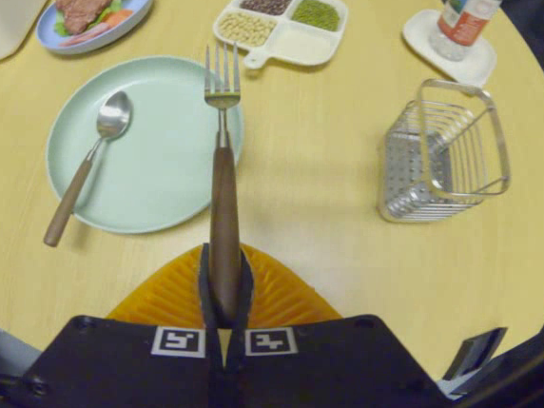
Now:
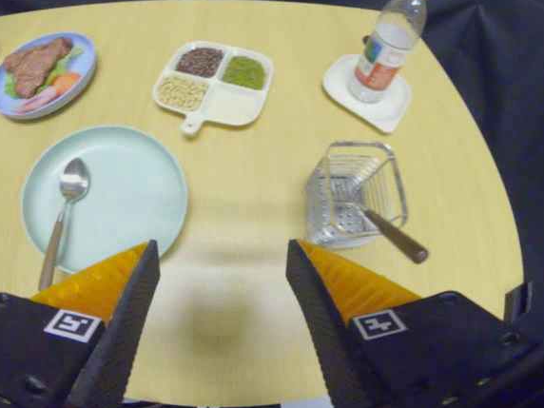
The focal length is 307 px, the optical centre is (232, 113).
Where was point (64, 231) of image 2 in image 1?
[91, 173]
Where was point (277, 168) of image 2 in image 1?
[351, 116]
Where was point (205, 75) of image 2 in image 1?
[273, 13]
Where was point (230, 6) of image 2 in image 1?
out of view
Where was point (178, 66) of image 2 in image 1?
[242, 4]
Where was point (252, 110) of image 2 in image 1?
[325, 51]
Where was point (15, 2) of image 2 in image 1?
out of view
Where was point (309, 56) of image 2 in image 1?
[386, 7]
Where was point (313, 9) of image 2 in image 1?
out of view
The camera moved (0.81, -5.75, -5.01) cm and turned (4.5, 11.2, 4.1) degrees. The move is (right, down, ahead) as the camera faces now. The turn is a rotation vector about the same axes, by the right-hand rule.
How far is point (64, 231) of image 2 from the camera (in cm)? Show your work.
Same point in image 1: (91, 173)
Lens distortion: too large to triangulate
Estimated depth ≈ 29.3 cm
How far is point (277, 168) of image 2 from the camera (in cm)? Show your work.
Same point in image 1: (351, 116)
Lens distortion: too large to triangulate
Estimated depth ≈ 37.3 cm
